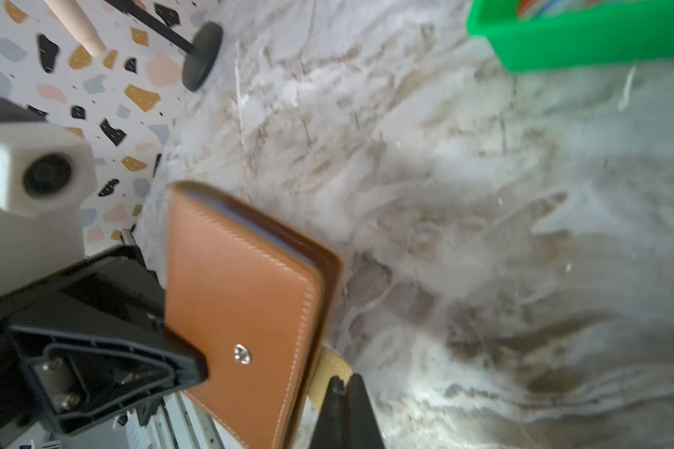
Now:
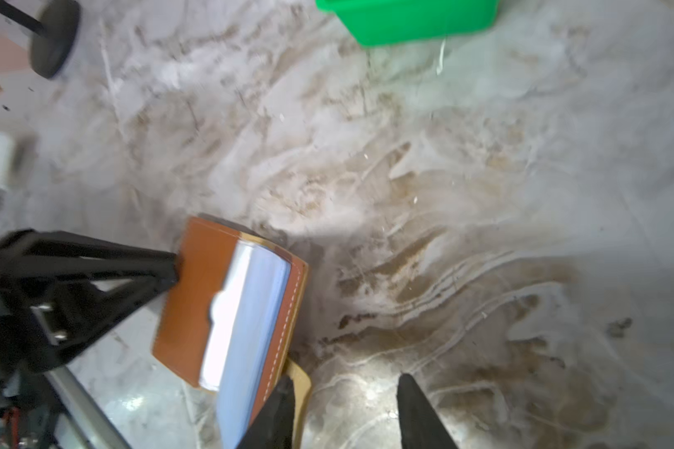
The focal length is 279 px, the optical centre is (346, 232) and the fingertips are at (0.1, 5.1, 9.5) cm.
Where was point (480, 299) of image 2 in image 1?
[670, 430]
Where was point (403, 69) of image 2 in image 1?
[565, 101]
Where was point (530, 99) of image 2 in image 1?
out of view
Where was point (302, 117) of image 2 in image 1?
[422, 147]
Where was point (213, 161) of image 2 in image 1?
[321, 180]
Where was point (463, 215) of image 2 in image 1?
[648, 304]
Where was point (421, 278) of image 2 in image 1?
[568, 371]
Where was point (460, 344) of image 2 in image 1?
out of view
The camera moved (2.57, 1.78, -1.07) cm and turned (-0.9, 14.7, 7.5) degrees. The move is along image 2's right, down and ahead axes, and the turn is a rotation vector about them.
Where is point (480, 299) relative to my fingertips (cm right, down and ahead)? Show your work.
In image 1: (670, 430)
Lens distortion: small
With the camera's turn undone = (670, 430) rotated by (0.9, -14.7, -7.5) degrees = (553, 352)
Parallax in x = 553 − 480 = 73 px
Pixels from centre = 553 − 346 = 207 px
Depth = (focal length × move right − pixels from centre × move ahead) ÷ parallax = (279 × 2.57 − 207 × (-1.07)) ÷ 73 = (717.03 − (-221.49)) ÷ 73 = 938.52 ÷ 73 = 12.9 cm
Right of the camera ≈ 6.2 cm
Down from the camera ≈ 2.9 cm
Offset = (right, down, depth) − fingertips = (6.2, 2.9, 12.9) − (0.1, 5.1, 9.5) = (6.1, -2.2, 3.4) cm
Between the fingers? no
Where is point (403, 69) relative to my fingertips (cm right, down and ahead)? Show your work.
In image 1: (565, 101)
Lens distortion: small
With the camera's turn undone = (565, 101) rotated by (0.9, -14.7, -7.5) degrees = (452, 94)
Parallax in x = 452 − 403 = 49 px
Pixels from centre = 452 − 346 = 106 px
Depth = (focal length × move right − pixels from centre × move ahead) ÷ parallax = (279 × 2.57 − 106 × (-1.07)) ÷ 49 = (717.03 − (-113.42)) ÷ 49 = 830.45 ÷ 49 = 16.9 cm
Right of the camera ≈ 3.5 cm
Down from the camera ≈ -9.2 cm
Offset = (right, down, depth) − fingertips = (3.5, -9.2, 16.9) − (0.1, 5.1, 9.5) = (3.4, -14.3, 7.4) cm
Between the fingers? no
